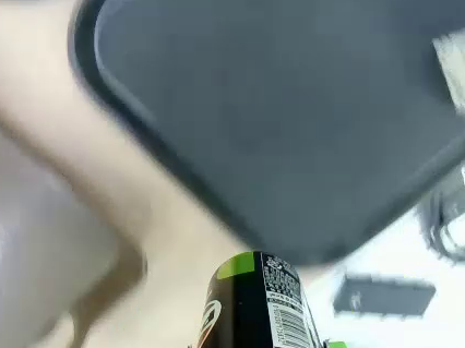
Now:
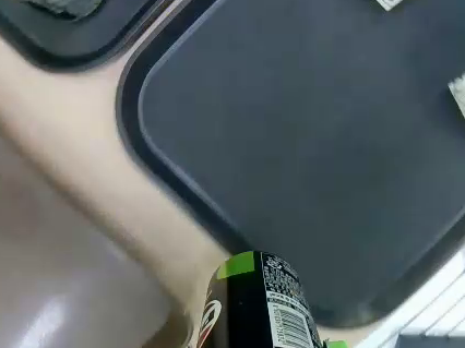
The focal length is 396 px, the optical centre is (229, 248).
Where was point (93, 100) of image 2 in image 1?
[43, 25]
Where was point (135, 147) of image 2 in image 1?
[89, 79]
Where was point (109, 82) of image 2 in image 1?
[63, 5]
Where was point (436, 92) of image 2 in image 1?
[418, 49]
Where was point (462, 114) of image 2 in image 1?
[443, 72]
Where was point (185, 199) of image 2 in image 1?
[141, 136]
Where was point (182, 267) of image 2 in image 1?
[135, 209]
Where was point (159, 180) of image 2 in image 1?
[114, 115]
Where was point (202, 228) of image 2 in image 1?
[159, 168]
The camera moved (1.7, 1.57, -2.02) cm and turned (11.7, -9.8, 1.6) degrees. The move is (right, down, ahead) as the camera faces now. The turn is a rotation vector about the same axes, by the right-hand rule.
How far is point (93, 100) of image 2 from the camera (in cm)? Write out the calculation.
In image 1: (43, 25)
Lens distortion: too large to triangulate
Estimated depth ≈ 26.6 cm
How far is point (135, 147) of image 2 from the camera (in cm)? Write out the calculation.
In image 1: (89, 79)
Lens distortion: too large to triangulate
Estimated depth ≈ 26.9 cm
